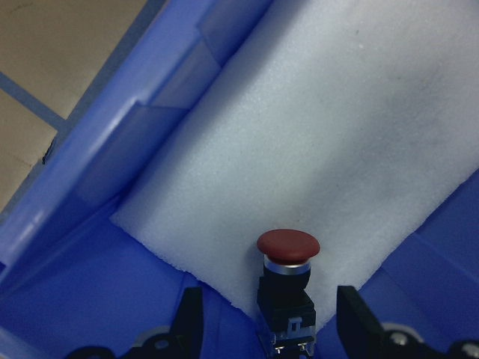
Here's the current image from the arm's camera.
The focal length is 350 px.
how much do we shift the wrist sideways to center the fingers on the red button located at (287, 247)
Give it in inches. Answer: 0.6 inches to the right
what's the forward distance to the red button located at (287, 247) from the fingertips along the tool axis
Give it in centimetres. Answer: 5.0 centimetres
